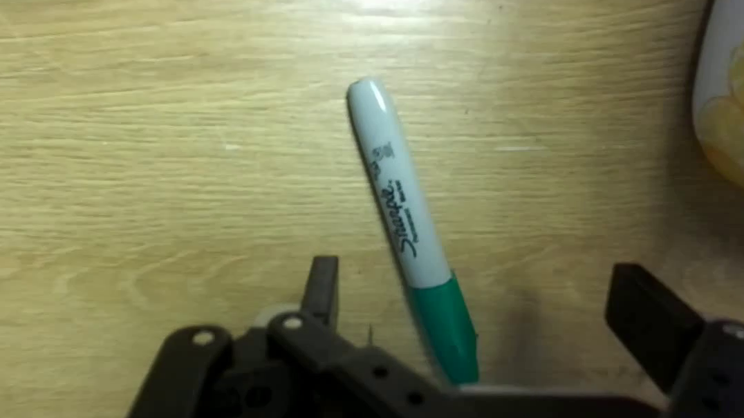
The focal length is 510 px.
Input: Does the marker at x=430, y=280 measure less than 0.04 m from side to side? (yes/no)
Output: Yes
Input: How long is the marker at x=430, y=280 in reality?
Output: 0.138 m
